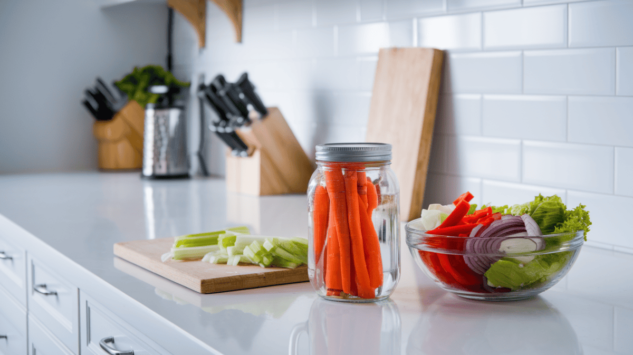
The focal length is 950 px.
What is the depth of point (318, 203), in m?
1.059
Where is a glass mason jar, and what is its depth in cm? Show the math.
Position in the image: (353, 222)
Opposite edges: (353, 143), (354, 301)
Size in pixels = √((354 - 353)² + (301 - 143)²) = 158 px
Real size ≈ 17.5 cm
Distance from the camera = focal length × real size / size in pixels = 950 × 17.5 / 158 = 105.2 cm
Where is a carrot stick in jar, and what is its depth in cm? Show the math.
Position in the image: (341, 221)
Opposite edges: (333, 164), (348, 293)
Size in pixels = √((348 - 333)² + (293 - 164)²) = 130 px
Real size ≈ 14.2 cm
Distance from the camera = focal length × real size / size in pixels = 950 × 14.2 / 130 = 103.8 cm
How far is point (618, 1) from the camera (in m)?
1.322
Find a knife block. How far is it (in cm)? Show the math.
Position in the image: (269, 159)
Opposite edges: (249, 194), (287, 123)
Size in pixels = √((287 - 249)² + (194 - 123)²) = 81 px
Real size ≈ 17.3 cm
Distance from the camera = focal length × real size / size in pixels = 950 × 17.3 / 81 = 202.9 cm
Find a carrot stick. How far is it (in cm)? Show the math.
Position in the image: (357, 237)
Opposite edges: (348, 170), (364, 297)
Size in pixels = √((364 - 348)² + (297 - 170)²) = 128 px
Real size ≈ 14.1 cm
Distance from the camera = focal length × real size / size in pixels = 950 × 14.1 / 128 = 104.6 cm
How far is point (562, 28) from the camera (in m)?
1.407
